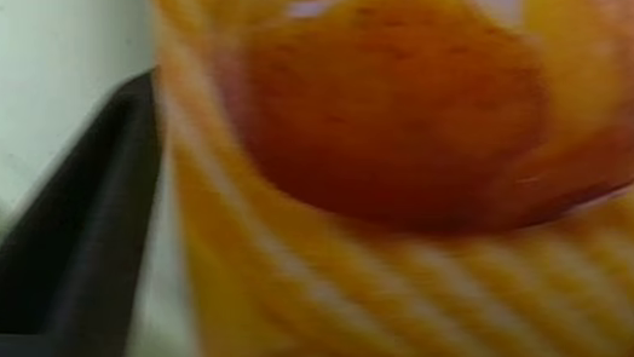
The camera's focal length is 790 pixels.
the spot at <442, 4> depth:
6.5 cm.
depth separation the long yellow snack box at <438, 53> to the spot at <132, 274>:
3.1 cm.
the spot at <474, 208> distance from lens:
7.4 cm.
the spot at <531, 85> observed depth:
6.8 cm.
